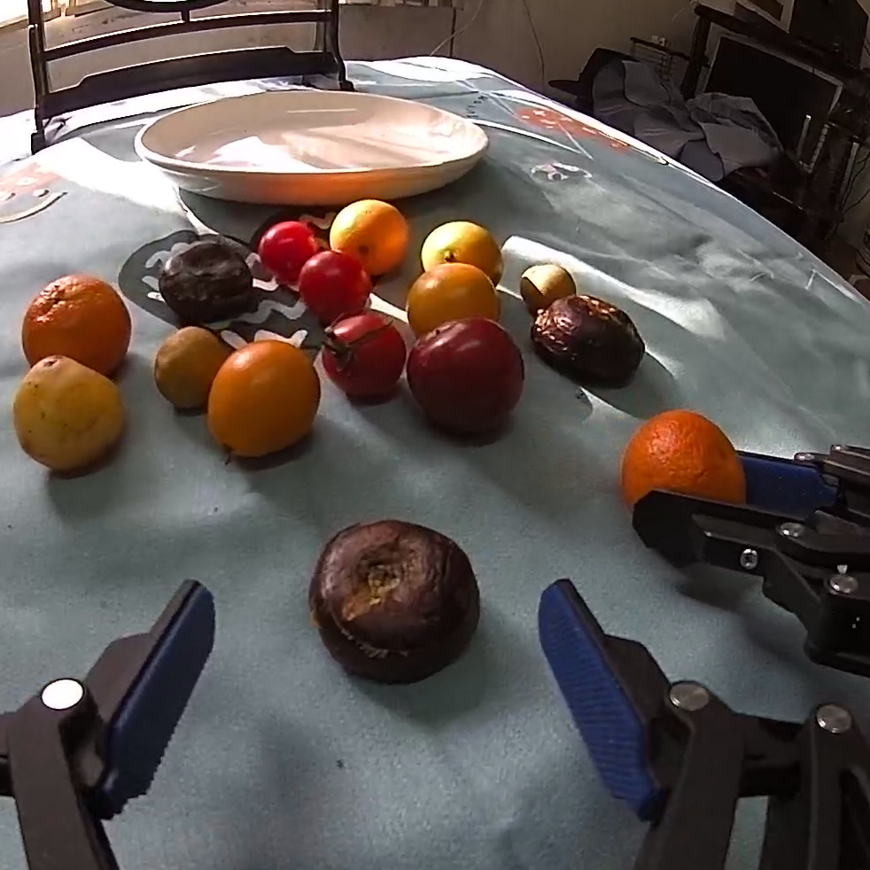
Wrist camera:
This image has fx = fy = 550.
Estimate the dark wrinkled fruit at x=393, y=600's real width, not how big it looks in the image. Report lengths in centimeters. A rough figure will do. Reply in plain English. To grasp the dark wrinkled fruit at x=393, y=600, the gripper must open about 4 centimeters.
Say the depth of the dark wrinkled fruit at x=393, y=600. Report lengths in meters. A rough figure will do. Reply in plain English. Seen from the camera, the dark wrinkled fruit at x=393, y=600 lies at a depth of 0.12 meters.
